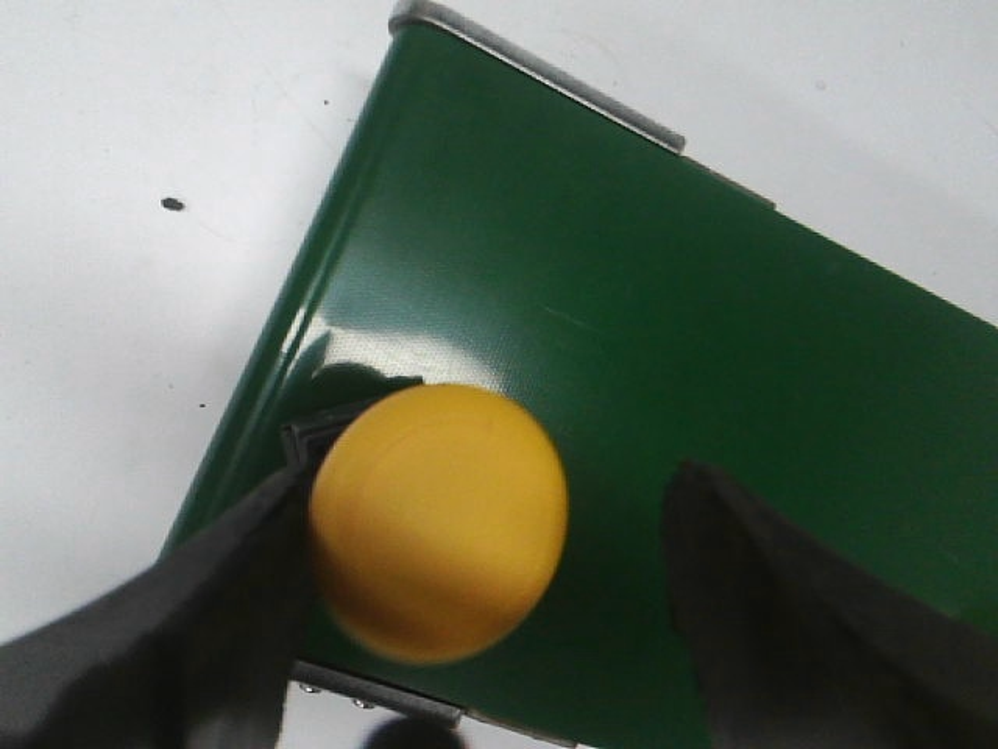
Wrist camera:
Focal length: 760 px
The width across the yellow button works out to 3.7 cm.
